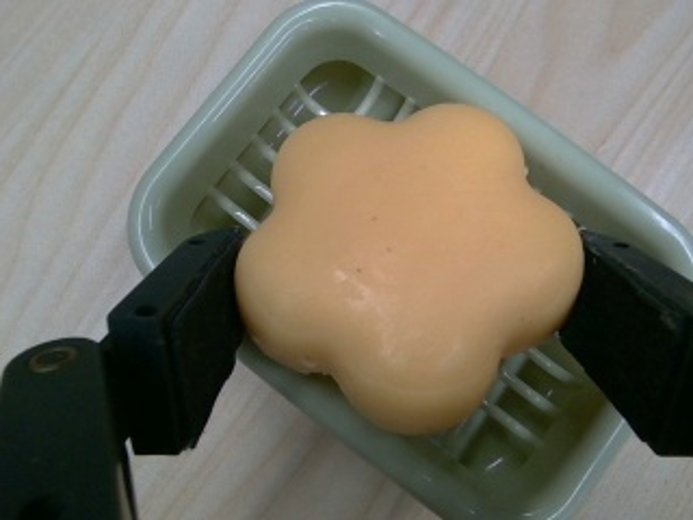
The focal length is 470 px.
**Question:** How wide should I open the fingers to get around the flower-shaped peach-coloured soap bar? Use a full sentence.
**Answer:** The real-world width of the flower-shaped peach-coloured soap bar is close to 6 cm.

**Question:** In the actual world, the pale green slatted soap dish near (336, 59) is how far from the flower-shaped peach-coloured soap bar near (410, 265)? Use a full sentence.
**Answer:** From the pale green slatted soap dish near (336, 59) to the flower-shaped peach-coloured soap bar near (410, 265) it is 7 cm.

